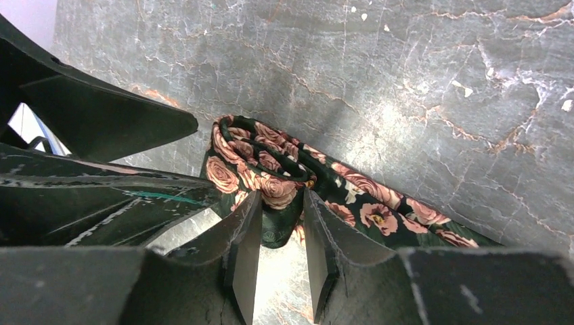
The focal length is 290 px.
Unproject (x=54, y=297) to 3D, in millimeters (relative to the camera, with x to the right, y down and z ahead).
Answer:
(-24, 14, 31)

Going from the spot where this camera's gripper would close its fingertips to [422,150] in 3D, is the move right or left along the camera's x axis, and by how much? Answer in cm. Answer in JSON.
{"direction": "right", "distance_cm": 6.4}

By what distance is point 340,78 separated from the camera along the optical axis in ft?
0.51

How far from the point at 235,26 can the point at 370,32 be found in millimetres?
95

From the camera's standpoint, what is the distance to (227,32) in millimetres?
200

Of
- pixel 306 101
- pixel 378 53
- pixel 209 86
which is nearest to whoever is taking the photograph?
pixel 378 53

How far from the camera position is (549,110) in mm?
107

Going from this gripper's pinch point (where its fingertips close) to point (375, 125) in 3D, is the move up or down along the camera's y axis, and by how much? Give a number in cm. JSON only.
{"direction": "up", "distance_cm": 3.6}

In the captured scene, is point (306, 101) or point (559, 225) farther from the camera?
point (306, 101)

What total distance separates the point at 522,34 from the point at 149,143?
0.651 feet

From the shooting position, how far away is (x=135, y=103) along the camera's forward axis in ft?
0.56

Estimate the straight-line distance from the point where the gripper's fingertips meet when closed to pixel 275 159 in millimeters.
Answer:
22

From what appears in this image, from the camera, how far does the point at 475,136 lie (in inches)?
4.78

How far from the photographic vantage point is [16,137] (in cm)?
15.5

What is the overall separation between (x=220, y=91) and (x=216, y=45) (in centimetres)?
3.2

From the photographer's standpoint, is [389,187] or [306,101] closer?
[389,187]

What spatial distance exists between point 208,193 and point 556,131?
0.15m

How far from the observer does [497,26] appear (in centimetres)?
11.3

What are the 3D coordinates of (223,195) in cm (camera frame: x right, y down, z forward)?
(-3.3, 1.7, 15.8)

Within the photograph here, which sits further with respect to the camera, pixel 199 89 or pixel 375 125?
pixel 199 89

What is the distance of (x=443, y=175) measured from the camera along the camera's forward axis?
0.427 ft

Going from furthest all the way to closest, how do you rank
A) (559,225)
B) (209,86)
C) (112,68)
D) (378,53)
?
1. (112,68)
2. (209,86)
3. (378,53)
4. (559,225)

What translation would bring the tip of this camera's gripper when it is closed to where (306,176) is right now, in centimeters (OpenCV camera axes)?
(1.3, -1.0, 0.2)

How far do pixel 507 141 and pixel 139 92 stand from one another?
11.17 inches

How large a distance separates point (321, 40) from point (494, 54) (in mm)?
80

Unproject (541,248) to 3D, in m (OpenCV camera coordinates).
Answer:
(0.099, 0.033, 0.113)

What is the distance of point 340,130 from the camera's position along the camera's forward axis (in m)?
0.16
